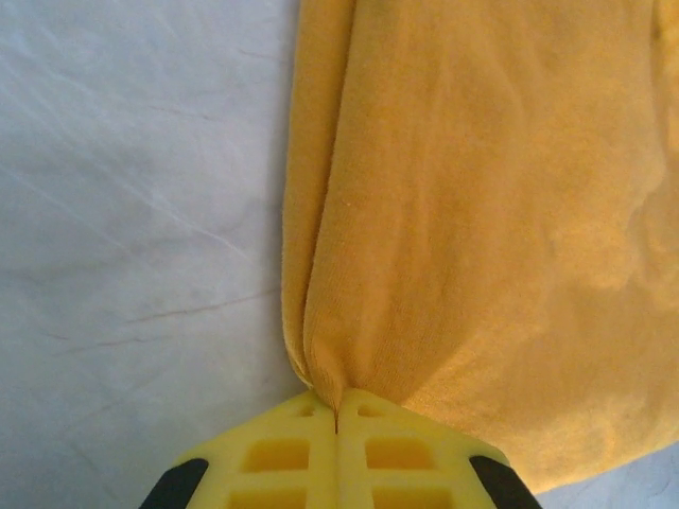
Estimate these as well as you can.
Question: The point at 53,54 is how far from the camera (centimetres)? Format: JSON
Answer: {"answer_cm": 6.2}

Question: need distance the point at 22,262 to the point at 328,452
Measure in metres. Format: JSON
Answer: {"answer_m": 0.055}

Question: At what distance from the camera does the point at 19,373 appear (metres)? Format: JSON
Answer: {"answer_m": 0.064}

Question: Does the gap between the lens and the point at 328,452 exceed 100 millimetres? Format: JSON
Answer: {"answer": false}

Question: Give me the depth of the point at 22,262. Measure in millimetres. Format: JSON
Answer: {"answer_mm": 63}

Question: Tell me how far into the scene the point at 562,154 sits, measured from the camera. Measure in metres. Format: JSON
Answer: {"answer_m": 0.133}

